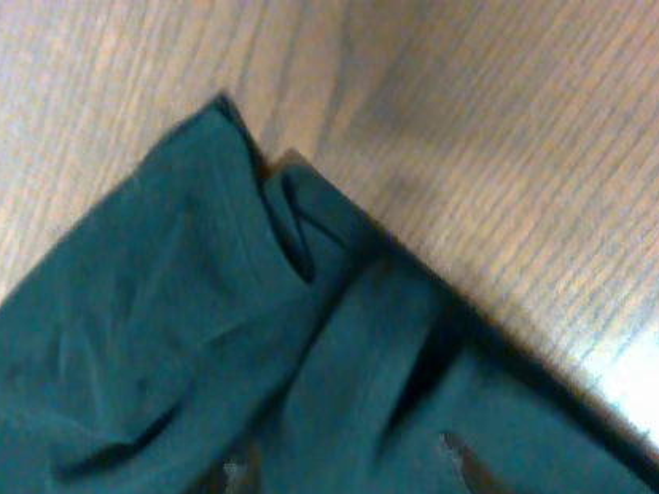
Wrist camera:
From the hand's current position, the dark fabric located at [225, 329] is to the left.
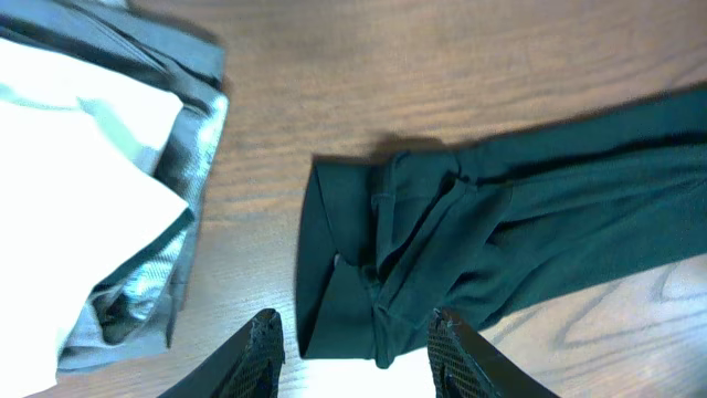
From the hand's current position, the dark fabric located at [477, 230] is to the right.
